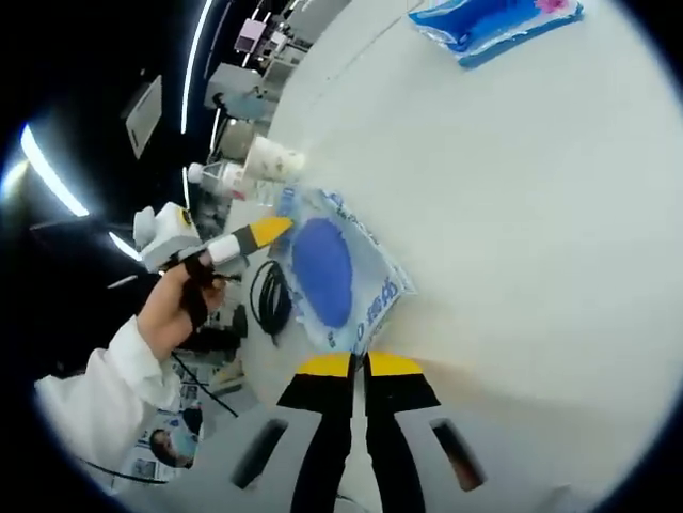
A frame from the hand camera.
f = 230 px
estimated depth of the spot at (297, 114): 43.3 cm
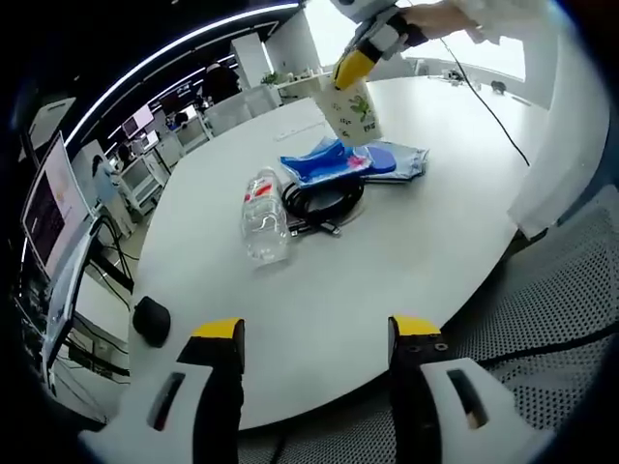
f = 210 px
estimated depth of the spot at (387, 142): 34.7 cm
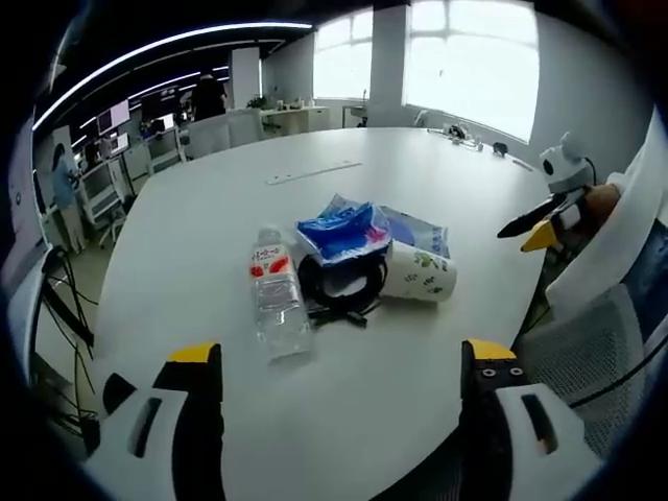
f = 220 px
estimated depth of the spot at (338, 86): 319.3 cm
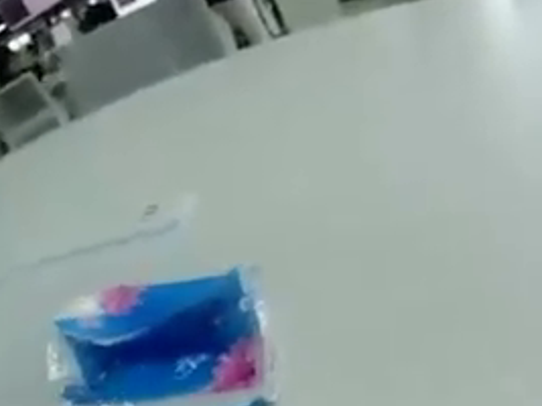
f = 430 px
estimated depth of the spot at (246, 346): 22.1 cm
